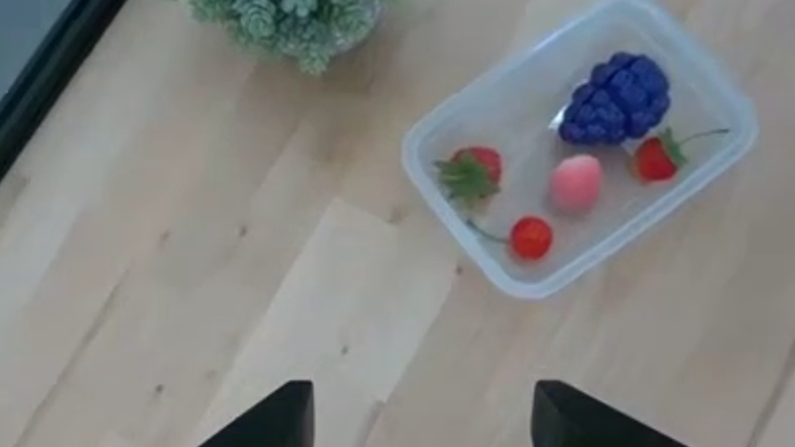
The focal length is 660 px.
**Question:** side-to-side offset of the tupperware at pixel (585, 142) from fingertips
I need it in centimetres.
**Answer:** right: 11.7

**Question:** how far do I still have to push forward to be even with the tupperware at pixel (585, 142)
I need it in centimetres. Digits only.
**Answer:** 29.9

